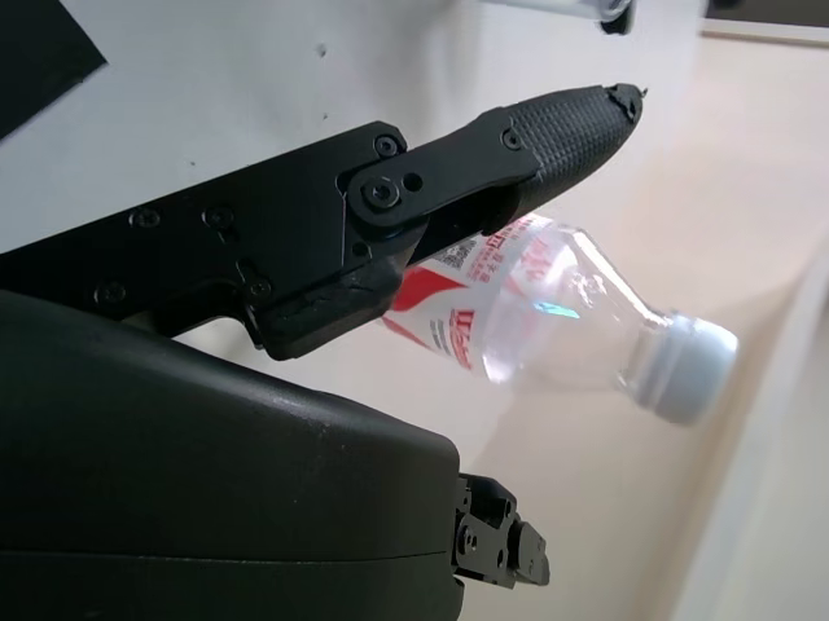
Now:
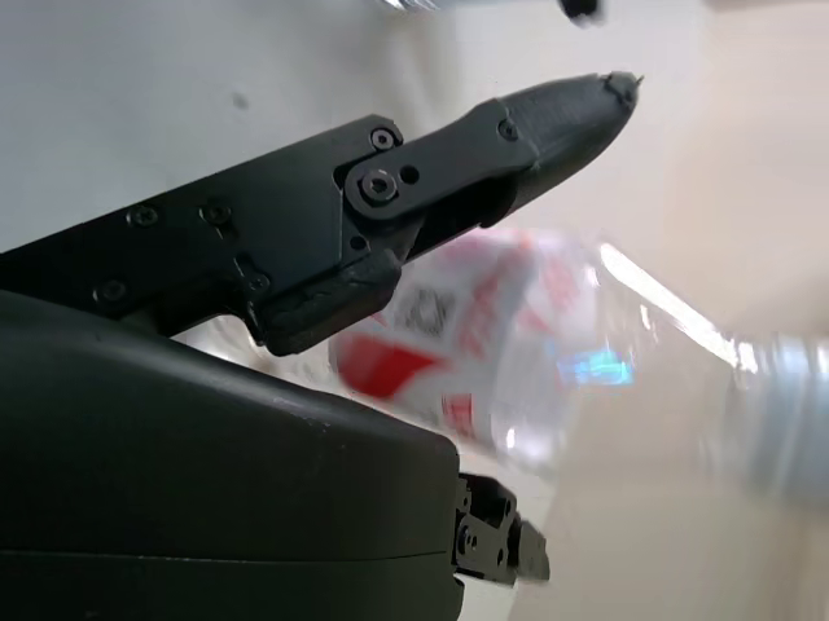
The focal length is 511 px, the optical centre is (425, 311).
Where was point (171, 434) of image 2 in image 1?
on the gripper
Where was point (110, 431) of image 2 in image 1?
on the gripper
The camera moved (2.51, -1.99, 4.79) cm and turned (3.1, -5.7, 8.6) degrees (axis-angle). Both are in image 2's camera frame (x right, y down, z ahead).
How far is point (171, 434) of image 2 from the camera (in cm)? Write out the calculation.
In image 1: it moves with the camera, so can't triangulate
Estimated depth ≈ 5.4 cm
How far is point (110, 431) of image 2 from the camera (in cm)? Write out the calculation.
In image 1: it moves with the camera, so can't triangulate
Estimated depth ≈ 5.0 cm
